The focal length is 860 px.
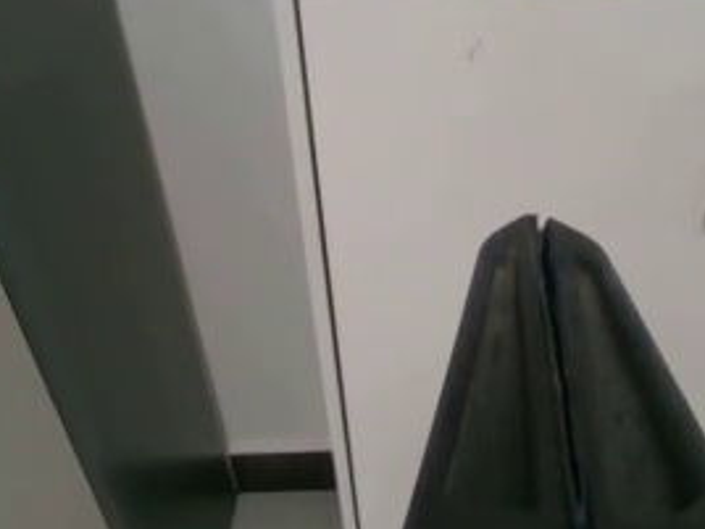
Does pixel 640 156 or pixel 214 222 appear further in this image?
pixel 214 222

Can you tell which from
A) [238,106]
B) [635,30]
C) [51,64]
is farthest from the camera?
[238,106]

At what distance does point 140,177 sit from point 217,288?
0.543 ft

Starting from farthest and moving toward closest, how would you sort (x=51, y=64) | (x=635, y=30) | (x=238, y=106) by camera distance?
(x=238, y=106), (x=51, y=64), (x=635, y=30)

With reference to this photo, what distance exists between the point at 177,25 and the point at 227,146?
11.2 centimetres

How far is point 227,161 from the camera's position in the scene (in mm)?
782

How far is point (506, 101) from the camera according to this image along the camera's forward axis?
42.5cm

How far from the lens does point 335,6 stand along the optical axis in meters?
0.40

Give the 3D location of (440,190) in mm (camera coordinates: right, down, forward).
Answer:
(47, -39, 460)

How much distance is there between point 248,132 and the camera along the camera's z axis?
0.76 meters

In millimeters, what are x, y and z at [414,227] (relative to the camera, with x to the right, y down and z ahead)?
(34, -20, 477)

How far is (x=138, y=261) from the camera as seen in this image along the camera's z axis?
0.73m

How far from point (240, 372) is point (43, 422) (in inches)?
14.37

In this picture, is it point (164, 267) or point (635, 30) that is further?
point (164, 267)

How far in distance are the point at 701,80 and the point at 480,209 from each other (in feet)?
0.43

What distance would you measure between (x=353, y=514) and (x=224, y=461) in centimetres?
38.2

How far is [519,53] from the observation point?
0.41 meters

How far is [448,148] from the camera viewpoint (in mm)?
444

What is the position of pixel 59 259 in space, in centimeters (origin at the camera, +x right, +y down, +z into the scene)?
(-18.3, -0.3, 57.9)

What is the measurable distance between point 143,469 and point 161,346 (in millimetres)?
111

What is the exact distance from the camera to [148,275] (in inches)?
29.70

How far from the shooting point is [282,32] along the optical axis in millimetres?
404

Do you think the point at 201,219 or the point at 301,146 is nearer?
the point at 301,146
